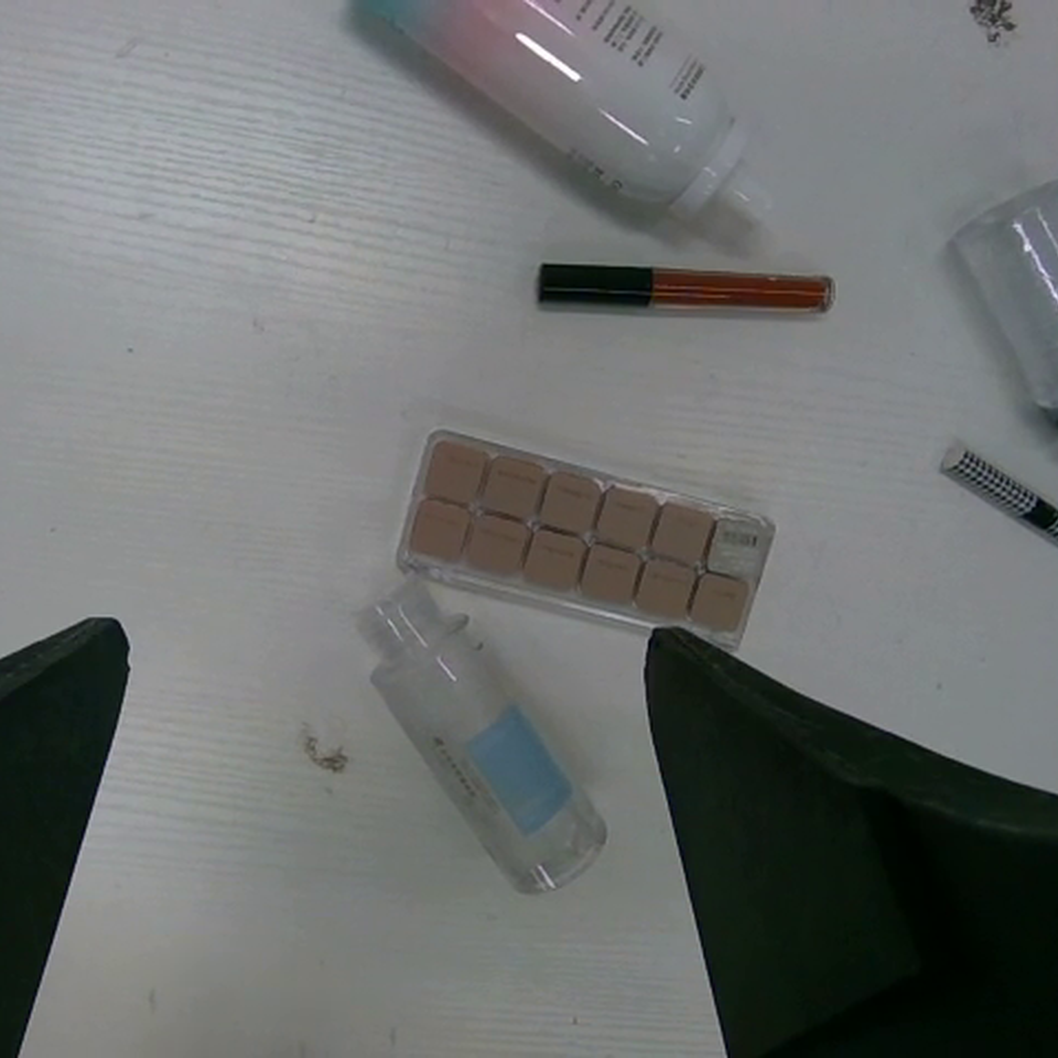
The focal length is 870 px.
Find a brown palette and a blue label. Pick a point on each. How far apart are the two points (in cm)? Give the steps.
Brown palette: at (512, 523), depth ≈ 30.0 cm
Blue label: at (512, 754), depth ≈ 28.2 cm
Gap across the image ≈ 7.6 cm
Depth gap = 30.0 − 28.2 = 1.8 cm
Distance = √(gap across the image² + depth gap²) = √(7.6² + 1.8²) = 7.8 cm
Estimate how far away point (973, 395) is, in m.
0.315
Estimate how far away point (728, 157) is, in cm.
26.4
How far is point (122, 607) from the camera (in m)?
0.307
